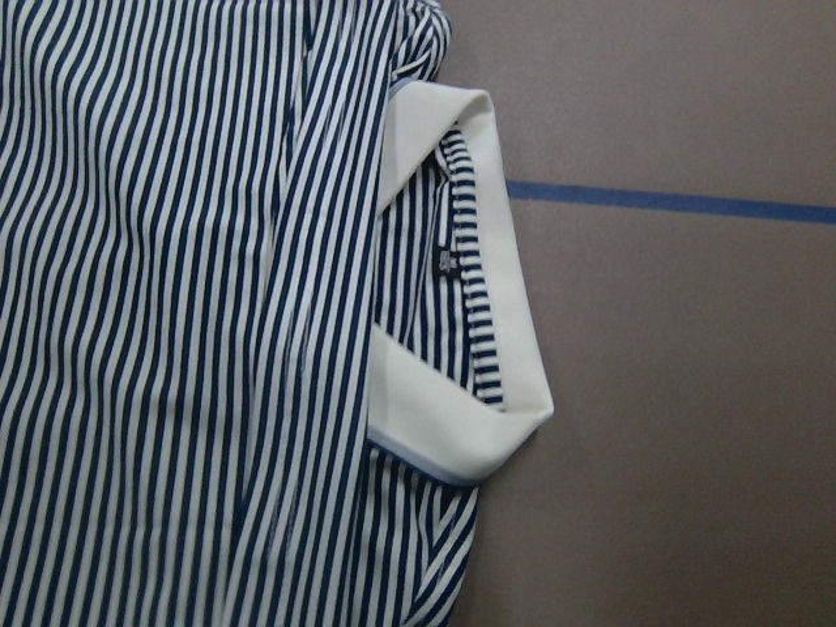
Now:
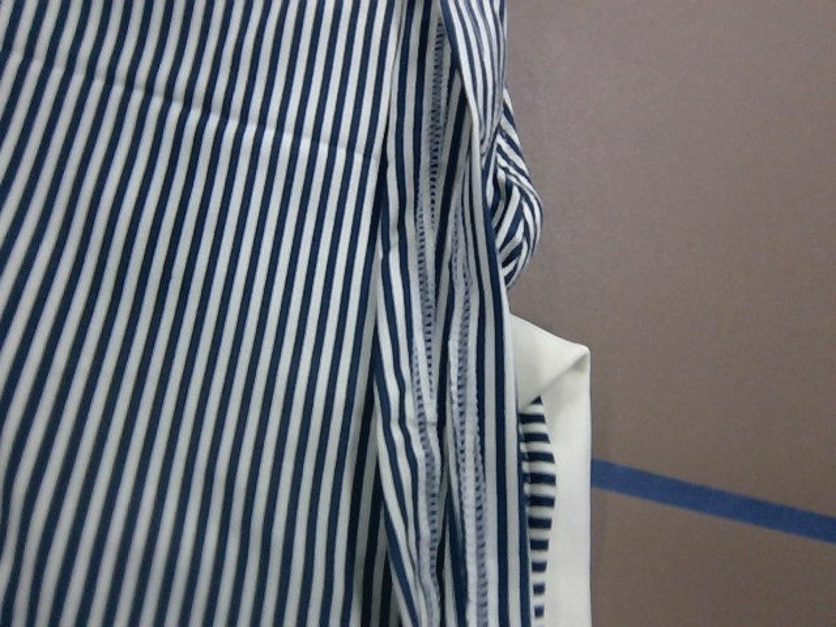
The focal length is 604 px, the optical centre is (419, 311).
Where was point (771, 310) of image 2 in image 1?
[662, 71]
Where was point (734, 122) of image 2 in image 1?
out of view
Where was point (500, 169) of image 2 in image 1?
[417, 3]
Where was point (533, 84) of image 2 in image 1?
out of view
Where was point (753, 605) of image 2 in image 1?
[681, 263]
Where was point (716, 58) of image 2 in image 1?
out of view
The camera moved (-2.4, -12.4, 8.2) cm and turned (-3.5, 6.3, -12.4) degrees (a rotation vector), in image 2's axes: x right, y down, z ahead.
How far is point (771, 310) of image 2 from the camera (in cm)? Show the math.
Same point in image 1: (662, 71)
Lens distortion: small
Corrected for the turn = (662, 71) rotated by (3.5, -6.3, 12.4) degrees = (641, 89)
Parallax in y = 89 − 310 = -221 px
Pixels from centre = 89 − 311 = -222 px
Depth = (focal length × move down − pixels from centre × move ahead) ÷ parallax = (604 × (-12.4) − (-222) × 8.2) ÷ (-221) = (-7489.6 − (-1820.4)) ÷ (-221) = -5669.2 ÷ (-221) = 25.7 cm
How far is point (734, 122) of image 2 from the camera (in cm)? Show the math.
Same point in image 1: out of view, so can't triangulate
Depth by eye ≈ 27.6 cm
